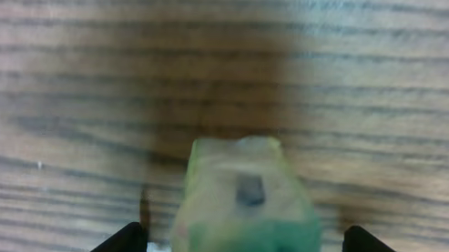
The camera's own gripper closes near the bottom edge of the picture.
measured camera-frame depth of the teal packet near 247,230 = 0.08 metres.
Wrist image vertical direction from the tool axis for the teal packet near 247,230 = Up.
